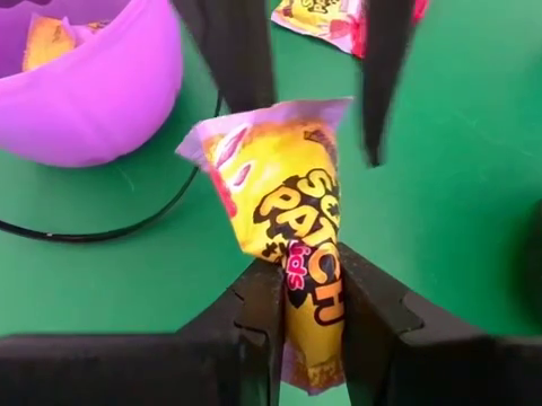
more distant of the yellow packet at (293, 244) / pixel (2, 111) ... pixel (2, 111)
